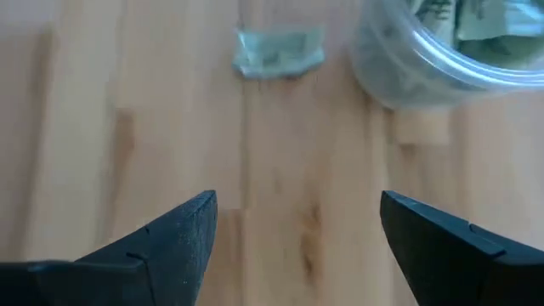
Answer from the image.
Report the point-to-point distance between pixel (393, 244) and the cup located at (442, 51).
7.8cm
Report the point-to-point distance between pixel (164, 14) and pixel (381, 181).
18.5cm
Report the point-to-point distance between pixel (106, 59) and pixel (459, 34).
20.8cm
